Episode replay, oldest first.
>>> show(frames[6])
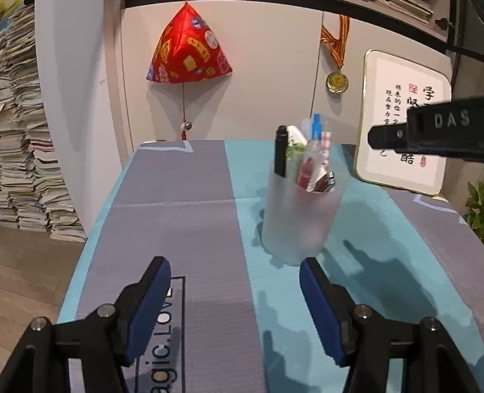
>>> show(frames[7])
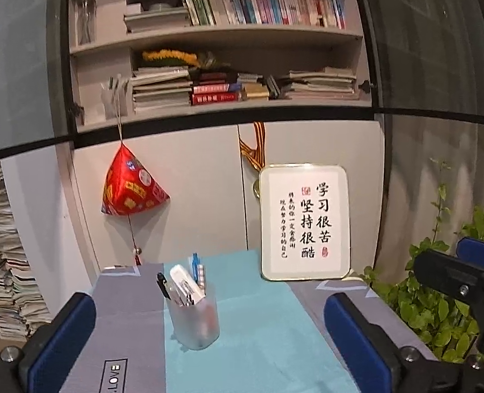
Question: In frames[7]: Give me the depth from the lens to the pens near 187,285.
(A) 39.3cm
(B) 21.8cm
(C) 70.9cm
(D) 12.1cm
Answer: A

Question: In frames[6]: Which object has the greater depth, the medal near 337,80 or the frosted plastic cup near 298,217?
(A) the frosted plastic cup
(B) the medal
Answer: B

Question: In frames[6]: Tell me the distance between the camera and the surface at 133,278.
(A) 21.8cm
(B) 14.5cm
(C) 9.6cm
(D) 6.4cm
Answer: A

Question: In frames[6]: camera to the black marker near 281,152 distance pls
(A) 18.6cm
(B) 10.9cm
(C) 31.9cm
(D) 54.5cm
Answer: A

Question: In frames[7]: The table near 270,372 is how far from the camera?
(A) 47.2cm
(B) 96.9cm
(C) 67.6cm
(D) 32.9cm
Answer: D

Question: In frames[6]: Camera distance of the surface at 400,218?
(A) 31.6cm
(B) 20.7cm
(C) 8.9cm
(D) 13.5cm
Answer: A

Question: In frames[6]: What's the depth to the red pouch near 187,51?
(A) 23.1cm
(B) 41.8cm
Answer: B

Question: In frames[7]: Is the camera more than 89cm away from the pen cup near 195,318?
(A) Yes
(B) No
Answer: B

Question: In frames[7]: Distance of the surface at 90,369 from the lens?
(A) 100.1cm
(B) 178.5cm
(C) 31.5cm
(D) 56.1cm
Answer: C

